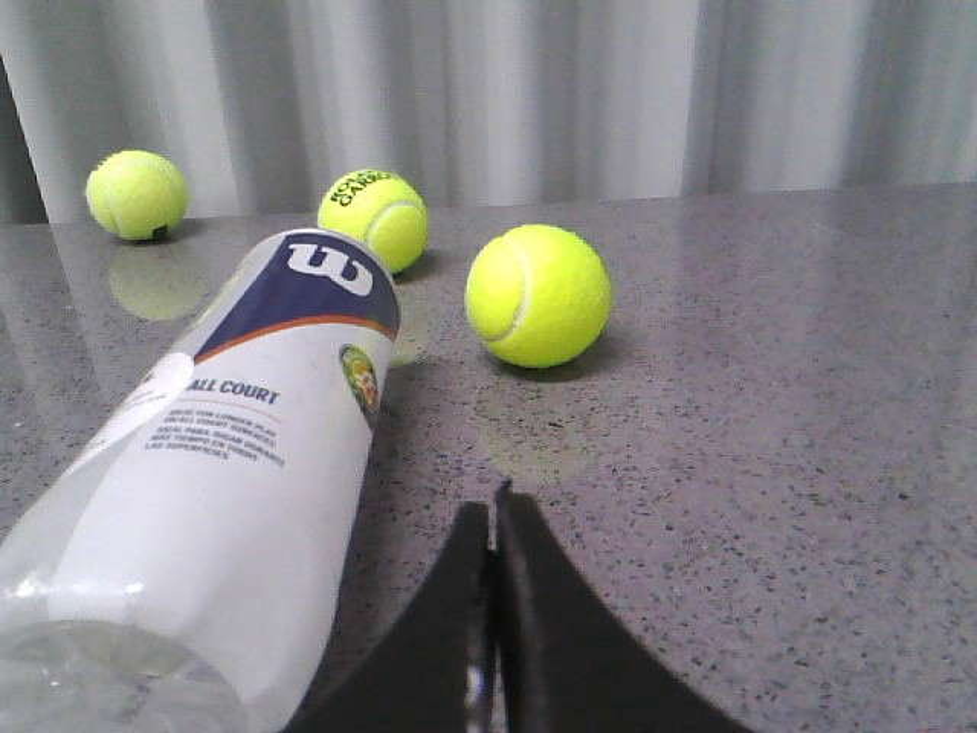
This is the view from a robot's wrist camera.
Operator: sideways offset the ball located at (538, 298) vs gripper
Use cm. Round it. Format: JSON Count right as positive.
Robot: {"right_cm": 2}
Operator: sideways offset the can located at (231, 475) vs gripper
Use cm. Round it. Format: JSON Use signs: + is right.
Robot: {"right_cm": -6}
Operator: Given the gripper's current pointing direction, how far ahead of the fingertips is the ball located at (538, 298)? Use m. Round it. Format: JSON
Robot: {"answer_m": 0.20}
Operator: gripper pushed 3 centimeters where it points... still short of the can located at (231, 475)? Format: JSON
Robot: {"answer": true}
